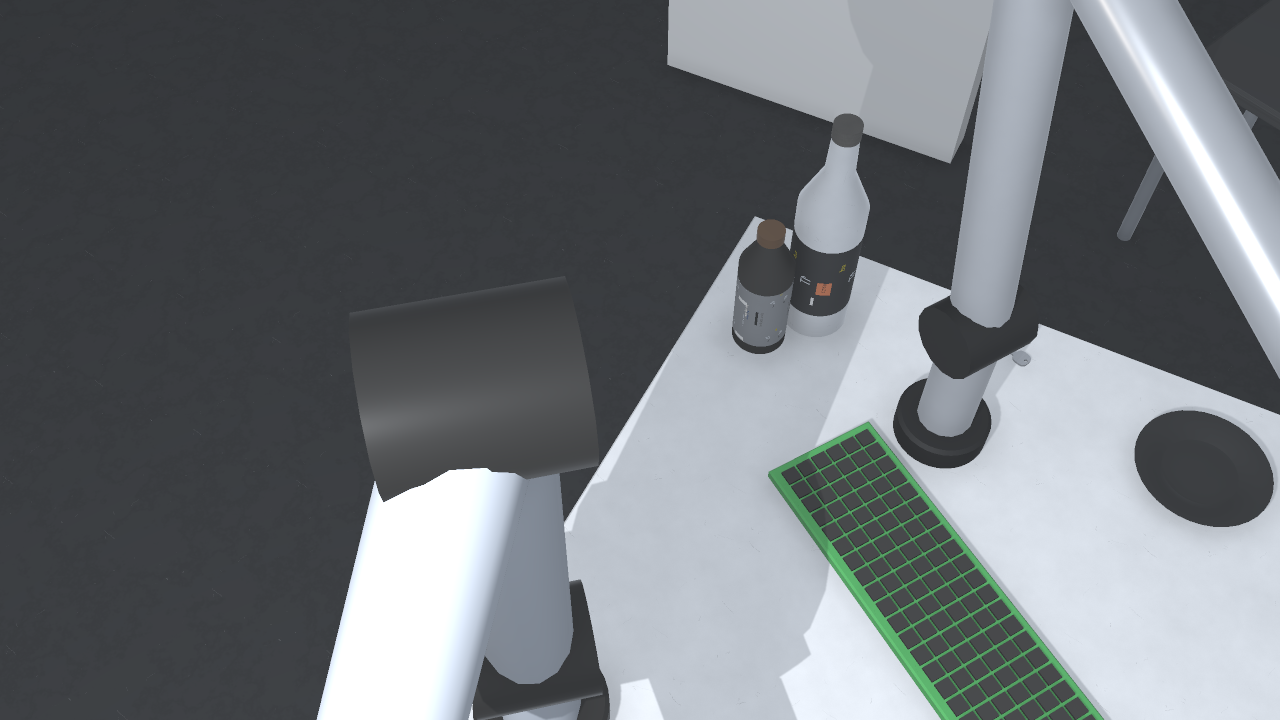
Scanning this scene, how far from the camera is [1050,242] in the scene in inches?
98.59

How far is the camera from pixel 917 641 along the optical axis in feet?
3.893

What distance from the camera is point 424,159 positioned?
2644 mm

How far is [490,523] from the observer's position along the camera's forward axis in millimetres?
584

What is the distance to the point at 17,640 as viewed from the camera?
2.015 meters

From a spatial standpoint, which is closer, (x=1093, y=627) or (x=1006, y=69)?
(x=1006, y=69)

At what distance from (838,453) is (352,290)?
4.579 feet

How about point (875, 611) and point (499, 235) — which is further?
point (499, 235)

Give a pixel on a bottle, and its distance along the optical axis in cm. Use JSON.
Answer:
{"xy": [829, 235], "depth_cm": 127.3}

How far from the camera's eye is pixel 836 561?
4.066 feet

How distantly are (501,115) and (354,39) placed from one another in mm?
443

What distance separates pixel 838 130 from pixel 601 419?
1.152 m

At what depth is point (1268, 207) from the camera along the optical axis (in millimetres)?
801

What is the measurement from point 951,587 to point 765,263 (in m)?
0.381

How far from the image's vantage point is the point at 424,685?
58.4 centimetres

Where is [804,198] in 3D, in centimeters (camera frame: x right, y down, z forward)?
(17.2, -16.9, 127.7)

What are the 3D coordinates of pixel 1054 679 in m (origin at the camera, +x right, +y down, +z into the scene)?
(0.395, 0.305, 1.164)

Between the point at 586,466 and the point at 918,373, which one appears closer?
the point at 586,466
